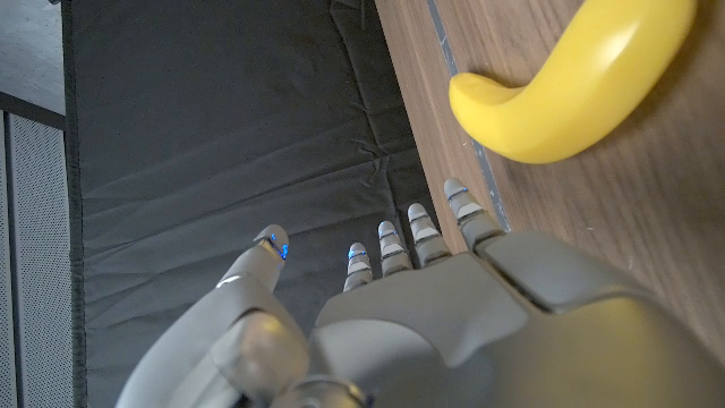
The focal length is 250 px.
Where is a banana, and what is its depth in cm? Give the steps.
Location: (572, 84)
Edges: (561, 35), (614, 127)
Span in the image = √((614 - 561)² + (127 - 35)²) = 106 px
True span ≈ 3.8 cm
Distance from the camera = focal length · true span / span in the image = 250 · 3.8 / 106 = 9.0 cm
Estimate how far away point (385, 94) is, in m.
0.583
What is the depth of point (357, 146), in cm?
57.0
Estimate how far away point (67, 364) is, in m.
0.556
